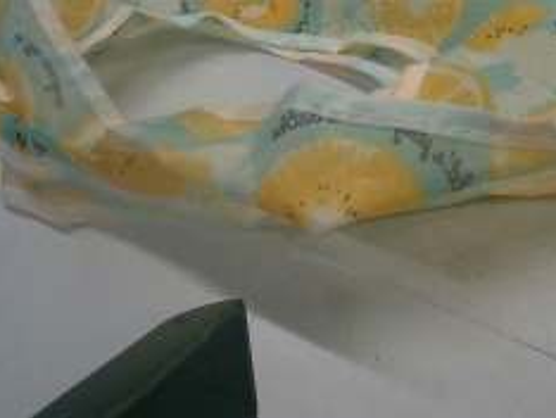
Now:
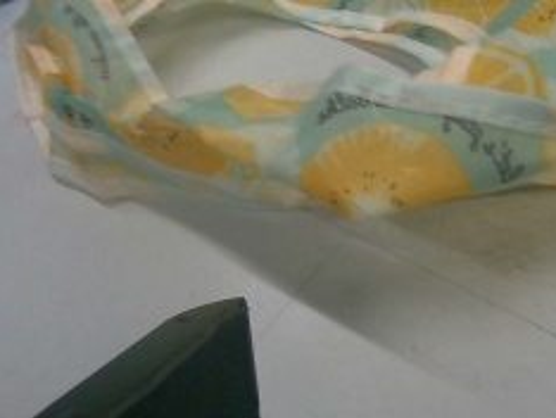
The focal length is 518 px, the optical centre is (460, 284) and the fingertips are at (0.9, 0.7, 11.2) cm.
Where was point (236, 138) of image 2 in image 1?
[191, 159]
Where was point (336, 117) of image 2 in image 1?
[289, 133]
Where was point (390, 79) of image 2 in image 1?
[342, 95]
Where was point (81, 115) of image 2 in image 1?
[34, 142]
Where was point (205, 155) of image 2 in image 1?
[163, 178]
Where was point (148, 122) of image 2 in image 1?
[103, 147]
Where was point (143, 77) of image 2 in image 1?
[98, 103]
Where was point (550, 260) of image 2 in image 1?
[507, 266]
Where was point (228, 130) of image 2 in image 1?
[183, 150]
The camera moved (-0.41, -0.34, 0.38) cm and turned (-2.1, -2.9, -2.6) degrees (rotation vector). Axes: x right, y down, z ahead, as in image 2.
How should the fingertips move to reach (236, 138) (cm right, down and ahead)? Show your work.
Match in image 1: (191, 159)
Lens distortion: small
Corrected for the turn = (191, 159) rotated by (2.1, 2.9, 2.6) degrees = (227, 131)
Parallax in x = 227 − 236 = -9 px, too small to triangulate
Depth ≈ 13.6 cm
Right of the camera = (x − centre x) × depth / focal length = (236 − 460) × 13.6 / 518 = -5.9 cm
Down from the camera = (y − centre y) × depth / focal length = (138 − 284) × 13.6 / 518 = -3.8 cm
From the fingertips = (right, down, depth) − fingertips = (-5.9, -3.8, 13.6) − (0.9, 0.7, 11.2) = (-6.8, -4.5, 2.4) cm
Between the fingers? no
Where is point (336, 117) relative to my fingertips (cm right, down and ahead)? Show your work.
Match in image 1: (289, 133)
Lens distortion: small
Corrected for the turn = (289, 133) rotated by (2.1, 2.9, 2.6) degrees = (323, 108)
Parallax in x = 323 − 336 = -13 px
Pixels from centre = 323 − 460 = -137 px
Depth = (focal length × move right − pixels from centre × move ahead) / parallax = (518 × (-0.41) − (-137) × 0.38) / (-13) = (-212.38 − (-52.06)) / (-13) = -160.32 / (-13) = 12.3 cm
Right of the camera = (x − centre x) × depth / focal length = (336 − 460) × 12.3 / 518 = -2.9 cm
Down from the camera = (y − centre y) × depth / focal length = (117 − 284) × 12.3 / 518 = -4.0 cm
From the fingertips = (right, down, depth) − fingertips = (-2.9, -4.0, 12.3) − (0.9, 0.7, 11.2) = (-3.8, -4.7, 1.1) cm
Between the fingers? no
